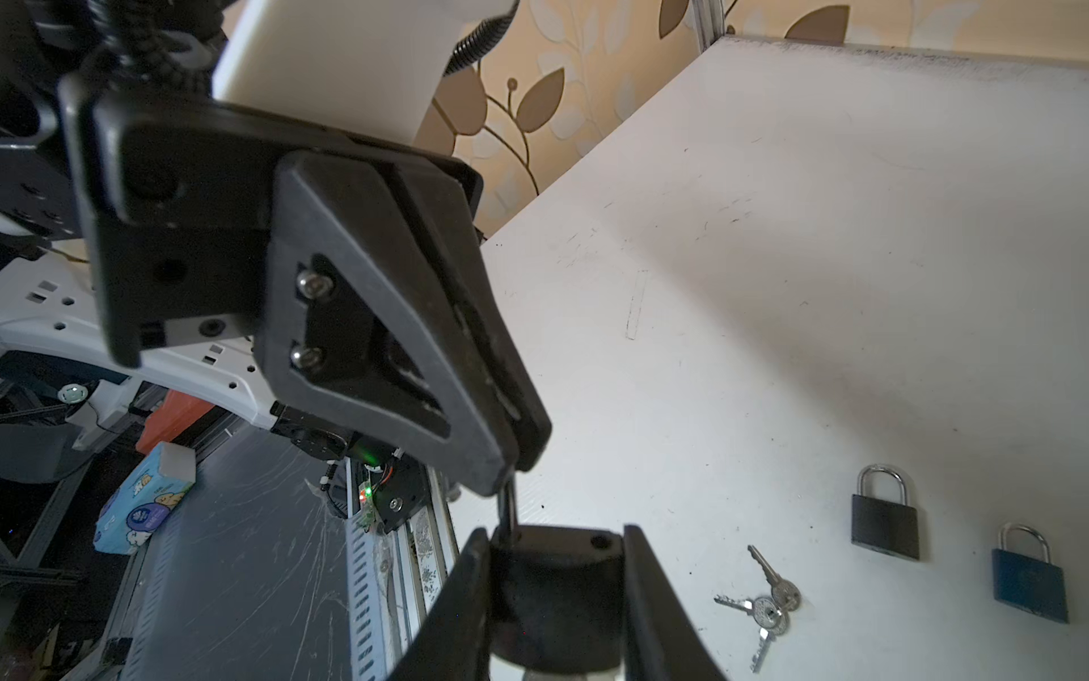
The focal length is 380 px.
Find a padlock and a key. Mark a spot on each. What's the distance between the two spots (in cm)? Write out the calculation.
Padlock: pixel (882, 521), depth ~ 23.7 cm
Key: pixel (784, 592), depth ~ 24.9 cm
Offset across the image ~ 7.3 cm
Depth offset = 24.9 - 23.7 = 1.2 cm
Distance = sqrt(offset across the image**2 + depth offset**2) = sqrt(7.3**2 + 1.2**2) = 7.4 cm
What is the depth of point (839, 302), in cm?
33.0
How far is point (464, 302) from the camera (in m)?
0.094
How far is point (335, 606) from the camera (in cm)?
39.8
